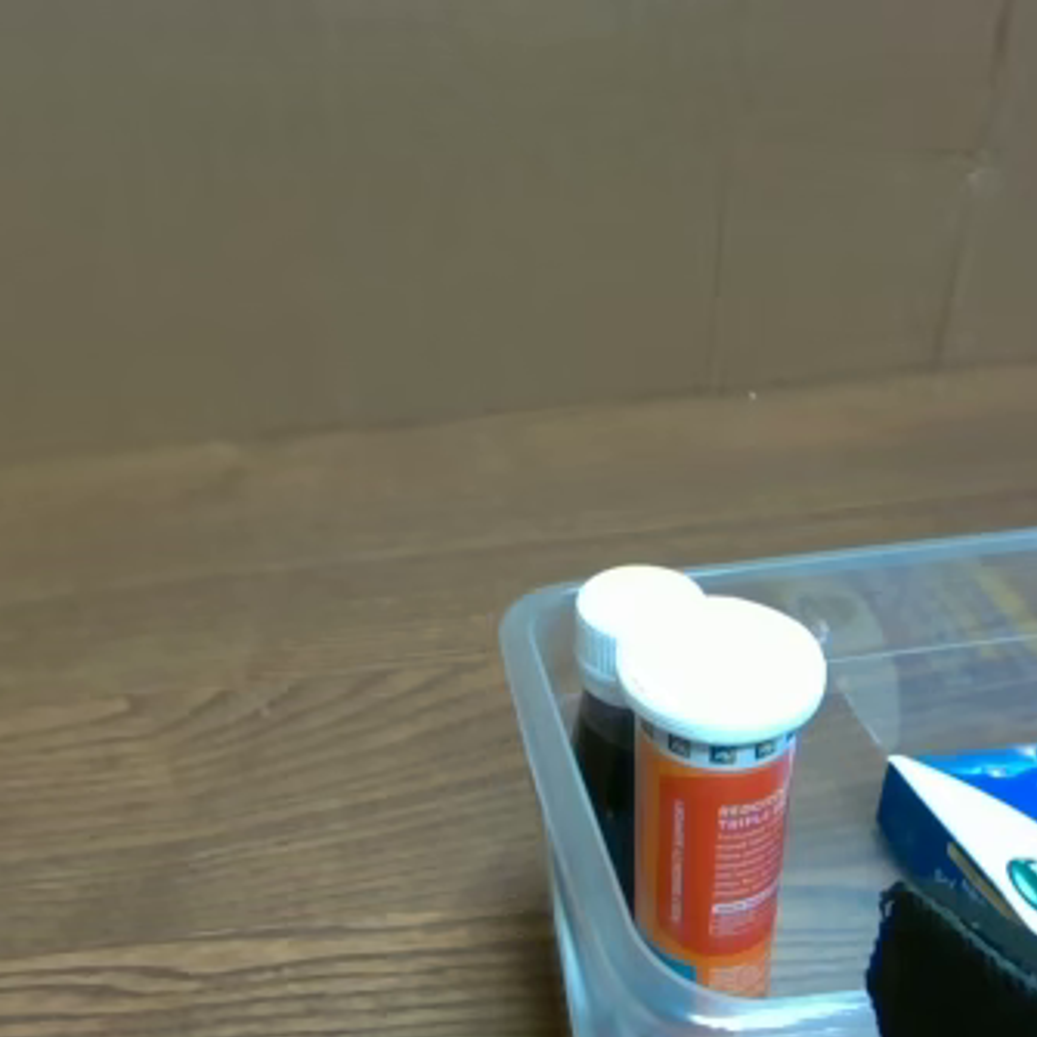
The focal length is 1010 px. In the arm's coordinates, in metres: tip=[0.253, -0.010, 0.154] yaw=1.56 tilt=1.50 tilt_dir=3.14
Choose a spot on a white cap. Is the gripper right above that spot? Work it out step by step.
White cap: pixel (728, 667)
Spot straight below the gripper: below the picture
Error right in the picture ≈ 0.054 m
Error up in the picture ≈ 0.070 m
Picture right, in the arm's axes = (cos(yaw), sin(yaw)) = (cos(1.56), sin(1.56)) = (0.011, 1.000)
Picture up, in the arm's axes = (-sin(yaw), cos(yaw)) = (-1.000, 0.011)
Move = error right · picture right + error up · picture up = 0.054 · (0.011, 1.000) + 0.070 · (-1.000, 0.011) = (-0.069, 0.055) m
Goal = tip + move = (0.253, -0.010) + (-0.069, 0.055) = (0.184, 0.045) m
Length of the move = √((-0.069)² + 0.055²) = 0.088 m
Lined up (within 0.02 m)? 0.088 ≥ 0.02, so no
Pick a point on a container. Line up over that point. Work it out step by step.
Container: pixel (1029, 636)
Spot straight below the gripper: below the picture
Error right in the picture ≈ 0.173 m
Error up in the picture ≈ 0.168 m
Picture right, in the arm's axes = (cos(yaw), sin(yaw)) = (cos(1.56), sin(1.56)) = (0.011, 1.000)
Picture up, in the arm's axes = (-sin(yaw), cos(yaw)) = (-1.000, 0.011)
Move = error right · picture right + error up · picture up = 0.173 · (0.011, 1.000) + 0.168 · (-1.000, 0.011) = (-0.166, 0.175) m
Goal = tip + move = (0.253, -0.010) + (-0.166, 0.175) = (0.087, 0.165) m
Length of the move = √((-0.166)² + 0.175²) = 0.241 m
Lined up before the move (within 0.02 m)? 0.241 ≥ 0.02, so no
